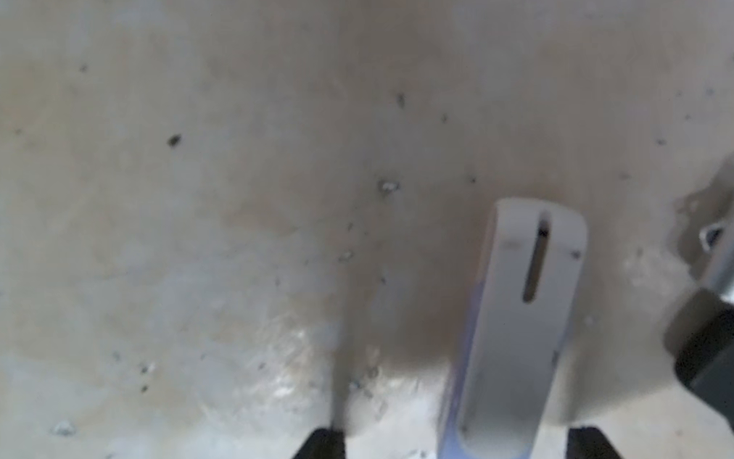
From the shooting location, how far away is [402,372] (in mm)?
102

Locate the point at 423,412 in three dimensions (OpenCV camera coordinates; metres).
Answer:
(0.013, 0.035, 0.105)

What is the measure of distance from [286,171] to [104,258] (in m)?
0.04

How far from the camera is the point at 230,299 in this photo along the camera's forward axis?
0.323ft

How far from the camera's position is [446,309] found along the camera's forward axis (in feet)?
0.31

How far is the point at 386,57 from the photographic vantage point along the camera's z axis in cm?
7.9

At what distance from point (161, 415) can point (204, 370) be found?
1.4 centimetres

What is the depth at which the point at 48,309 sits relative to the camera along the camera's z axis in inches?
4.03

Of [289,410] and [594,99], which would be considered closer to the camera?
[594,99]

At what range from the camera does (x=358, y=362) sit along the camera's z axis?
10.2cm

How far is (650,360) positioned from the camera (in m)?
0.10

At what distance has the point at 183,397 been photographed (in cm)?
10.8

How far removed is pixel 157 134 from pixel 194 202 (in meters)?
0.01

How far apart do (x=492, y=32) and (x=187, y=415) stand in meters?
0.09

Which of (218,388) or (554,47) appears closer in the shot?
(554,47)

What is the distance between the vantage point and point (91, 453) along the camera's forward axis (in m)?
0.12

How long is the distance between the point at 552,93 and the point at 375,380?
6.3 cm

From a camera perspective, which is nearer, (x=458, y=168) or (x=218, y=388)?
(x=458, y=168)

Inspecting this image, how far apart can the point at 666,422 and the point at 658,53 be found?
0.07 m

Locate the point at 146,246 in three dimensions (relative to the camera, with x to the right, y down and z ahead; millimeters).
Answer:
(-39, 2, 96)

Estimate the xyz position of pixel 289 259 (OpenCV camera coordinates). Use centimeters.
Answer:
(-1.4, 0.5, 9.4)
